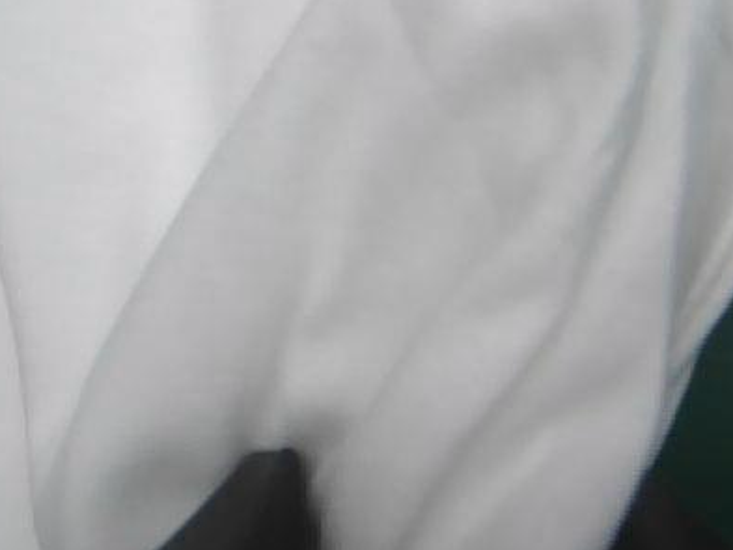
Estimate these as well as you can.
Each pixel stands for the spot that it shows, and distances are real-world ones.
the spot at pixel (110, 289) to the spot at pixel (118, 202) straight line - 13 mm
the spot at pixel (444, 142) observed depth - 123 mm
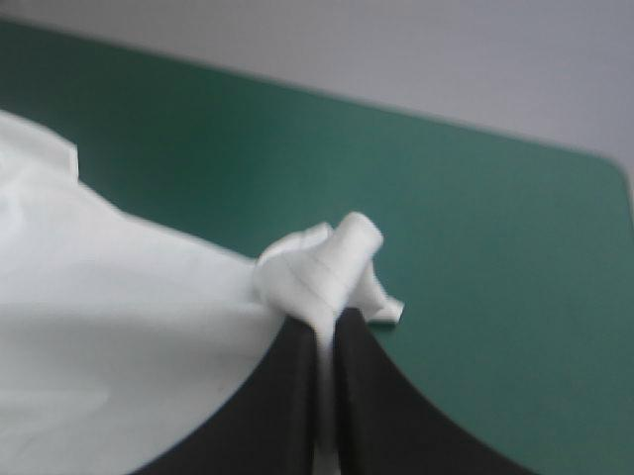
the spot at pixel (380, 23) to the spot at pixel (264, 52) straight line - 193 mm
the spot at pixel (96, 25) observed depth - 676 mm
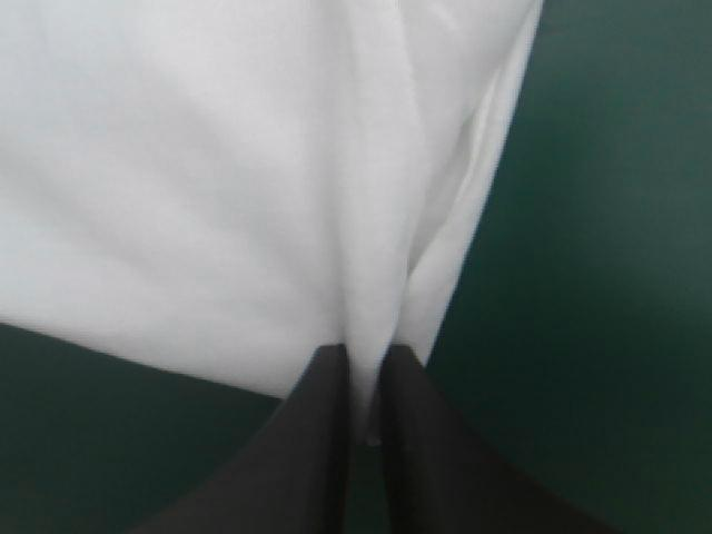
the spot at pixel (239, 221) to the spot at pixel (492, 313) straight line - 61 mm
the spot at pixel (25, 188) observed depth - 140 mm
